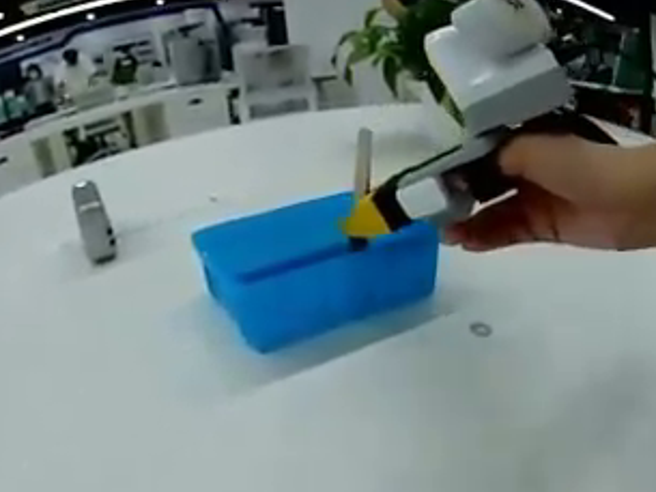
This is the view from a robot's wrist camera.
Question: From where this photo was taken, how far away is the point at (521, 478) (mm)?
Answer: That's 196 mm.

Question: Taking depth into account, what's the distance between the point at (418, 13) and the point at (605, 460) (mm)?
Answer: approx 698 mm

Question: From this vantage point, how far off is the point at (65, 37) (mm)?
Answer: The depth is 4497 mm.

Question: Give me the depth of the point at (605, 460). Answer in mm.
Answer: The camera is 200 mm from the point at (605, 460).

